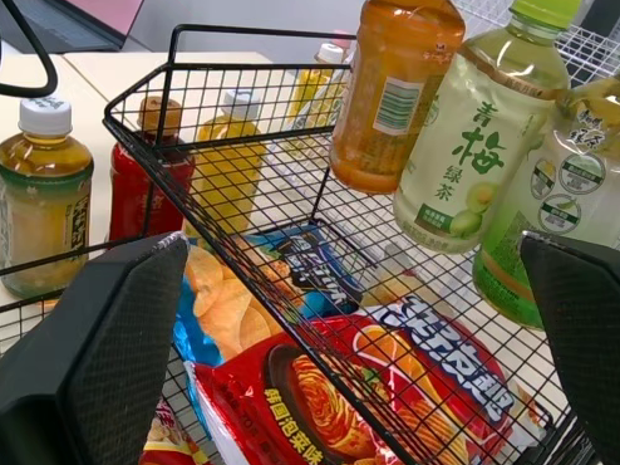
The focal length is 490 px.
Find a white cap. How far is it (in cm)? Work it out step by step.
Location: (44, 117)
Edge pixels: (45, 98), (45, 135)
Size in pixels = 135 - 98 = 37 px
Real size ≈ 2.3 cm
Distance from the camera = focal length × real size / size in pixels = 490 × 2.3 / 37 = 30.5 cm
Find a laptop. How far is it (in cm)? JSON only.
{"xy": [85, 10], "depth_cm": 117.4}
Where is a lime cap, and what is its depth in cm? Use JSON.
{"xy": [546, 1], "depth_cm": 21.7}
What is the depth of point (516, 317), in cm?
25.6
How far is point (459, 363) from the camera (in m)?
0.300
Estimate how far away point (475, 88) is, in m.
0.237
